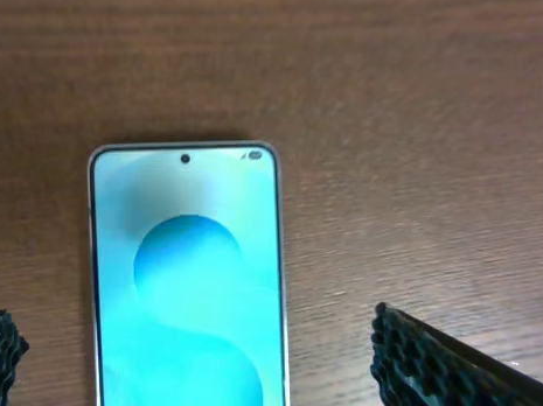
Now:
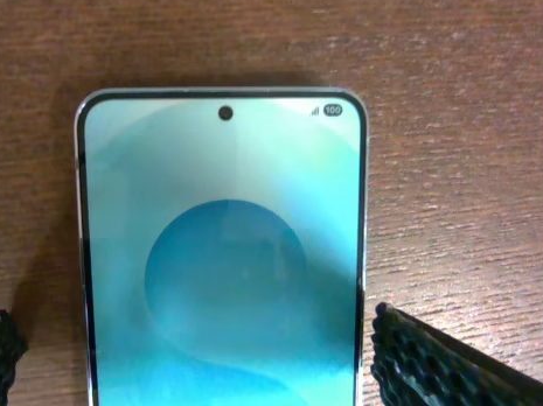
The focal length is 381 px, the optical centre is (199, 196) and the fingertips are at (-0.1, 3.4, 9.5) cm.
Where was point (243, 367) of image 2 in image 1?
[202, 330]
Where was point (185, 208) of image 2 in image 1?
[159, 221]
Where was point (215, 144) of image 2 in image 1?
[179, 179]
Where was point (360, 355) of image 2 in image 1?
[284, 323]
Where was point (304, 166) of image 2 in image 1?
[238, 192]
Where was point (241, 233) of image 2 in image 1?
[198, 238]
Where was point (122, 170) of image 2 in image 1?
[118, 197]
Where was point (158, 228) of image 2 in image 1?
[141, 235]
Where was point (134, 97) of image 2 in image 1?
[126, 149]
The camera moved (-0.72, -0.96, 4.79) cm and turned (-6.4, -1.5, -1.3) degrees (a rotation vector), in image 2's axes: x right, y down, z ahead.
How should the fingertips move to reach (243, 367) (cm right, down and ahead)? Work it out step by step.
Match in image 1: (202, 330)
Lens distortion: small
Corrected for the turn = (202, 330) rotated by (6.4, 1.5, 1.3) degrees = (209, 284)
Disparity in y = 284 − 367 = -83 px
Pixels from centre = 284 − 196 = 88 px
Depth = (focal length × move down − pixels from centre × move ahead) ÷ disparity = (381 × (-0.96) − 88 × 4.79) ÷ (-83) = (-365.76 − 421.52) ÷ (-83) = -787.28 ÷ (-83) = 9.5 cm
Right of the camera = (x − centre x) × depth ÷ focal length = (243 − 199) × 9.5 ÷ 381 = 1.1 cm
Down from the camera = (y − centre y) × depth ÷ focal length = (367 − 196) × 9.5 ÷ 381 = 4.3 cm
From the fingertips = (right, down, depth) − fingertips = (1.1, 4.3, 9.5) − (-0.1, 3.4, 9.5) = (1.2, 0.9, 0.0) cm
Is that point where the fingertips would close? yes
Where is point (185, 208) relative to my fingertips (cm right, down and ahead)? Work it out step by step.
Match in image 1: (159, 221)
Lens distortion: small
Corrected for the turn = (159, 221) rotated by (6.4, 1.5, 1.3) degrees = (169, 178)
Disparity in y = 178 − 208 = -30 px
Pixels from centre = 178 − 196 = -18 px
Depth = (focal length × move down − pixels from centre × move ahead) ÷ disparity = (381 × (-0.96) − (-18) × 4.79) ÷ (-30) = (-365.76 − (-86.22)) ÷ (-30) = -279.54 ÷ (-30) = 9.3 cm
Right of the camera = (x − centre x) × depth ÷ focal length = (185 − 199) × 9.3 ÷ 381 = -0.3 cm
Down from the camera = (y − centre y) × depth ÷ focal length = (208 − 196) × 9.3 ÷ 381 = 0.3 cm
From the fingertips = (right, down, depth) − fingertips = (-0.3, 0.3, 9.3) − (-0.1, 3.4, 9.5) = (-0.2, -3.1, -0.2) cm
Is that point where the fingertips would close? no
